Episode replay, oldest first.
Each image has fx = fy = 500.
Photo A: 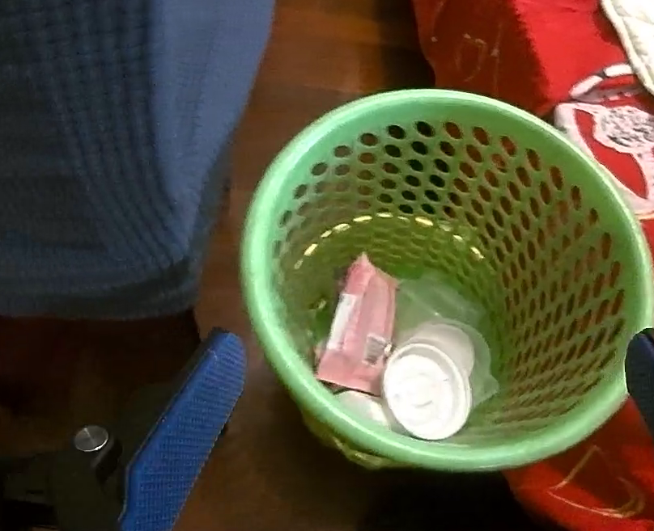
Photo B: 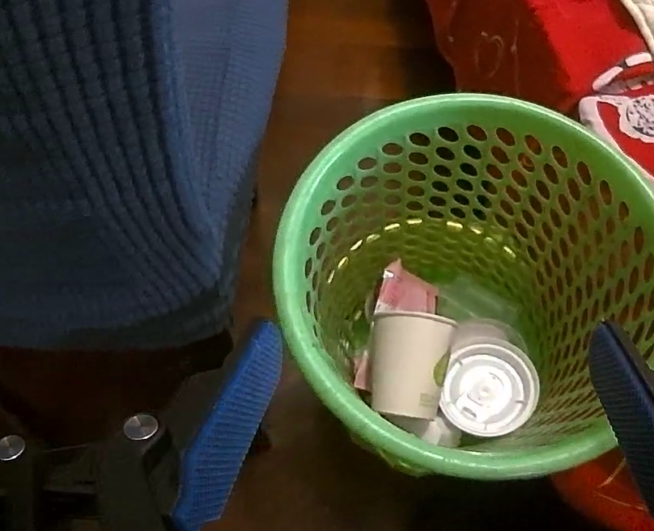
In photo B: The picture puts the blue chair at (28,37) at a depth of 4 in.
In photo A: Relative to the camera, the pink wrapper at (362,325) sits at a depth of 18 in.
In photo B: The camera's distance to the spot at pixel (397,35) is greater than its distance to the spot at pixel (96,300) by 32 in.
